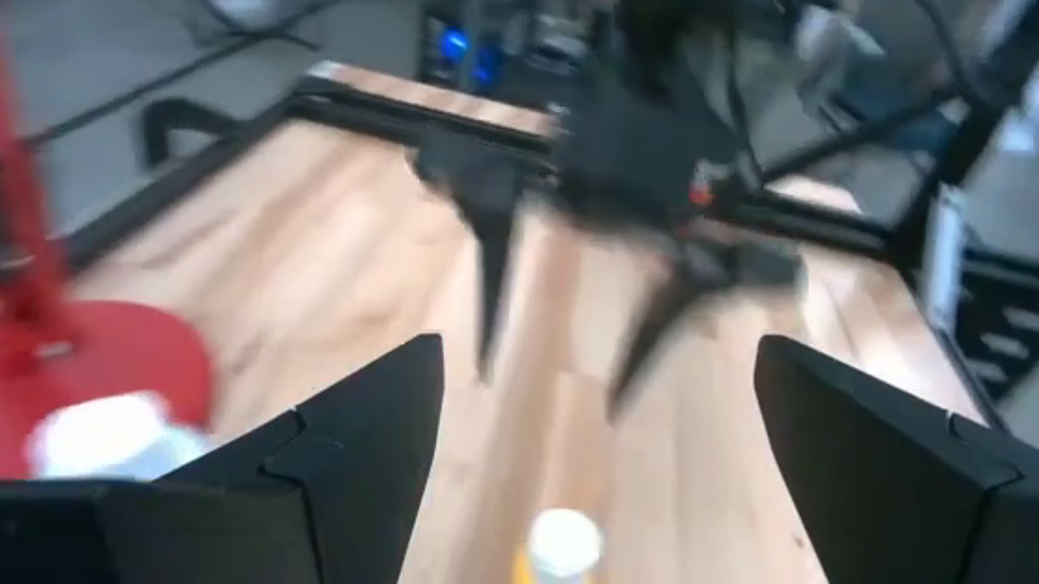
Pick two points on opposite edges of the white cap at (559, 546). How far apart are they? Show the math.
True span ≈ 3.0 cm
Opposite edges: (528, 546), (601, 546)
Span in pixels = 601 - 528 = 73 px
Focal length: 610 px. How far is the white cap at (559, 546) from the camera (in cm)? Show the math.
Depth = focal length * true span / span in pixels = 610 * 3.0 / 73 = 25.1 cm
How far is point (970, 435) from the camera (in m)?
0.069
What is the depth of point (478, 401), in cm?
41.8
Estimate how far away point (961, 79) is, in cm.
59.0
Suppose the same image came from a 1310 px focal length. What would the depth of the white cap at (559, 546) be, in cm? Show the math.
Depth = focal length * true span / span in pixels = 1310 * 3.0 / 73 = 53.8 cm
